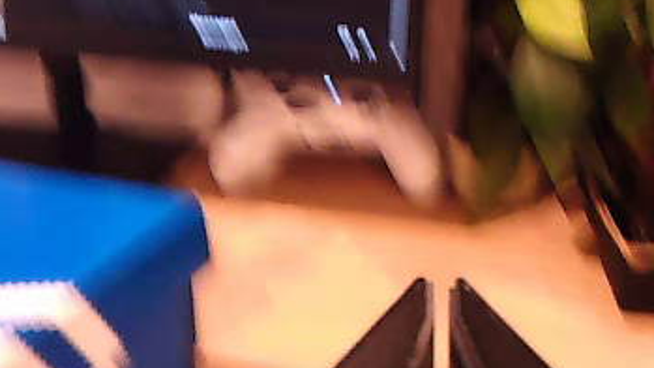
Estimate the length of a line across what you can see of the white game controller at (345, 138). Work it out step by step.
Real span ≈ 15.5 cm
Edges: (217, 131), (434, 143)
Span in the image = sqrt((434 - 217)^2 + (143 - 131)^2) = 217 px
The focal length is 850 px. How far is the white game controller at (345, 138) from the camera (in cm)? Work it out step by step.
Depth = focal length * real span / span in the image = 850 * 15.5 / 217 = 60.7 cm
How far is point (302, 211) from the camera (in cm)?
56.6
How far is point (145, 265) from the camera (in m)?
0.300
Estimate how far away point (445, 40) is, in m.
0.579
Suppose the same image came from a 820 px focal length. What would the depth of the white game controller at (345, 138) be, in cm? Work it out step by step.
Depth = focal length * real span / span in the image = 820 * 15.5 / 217 = 58.6 cm
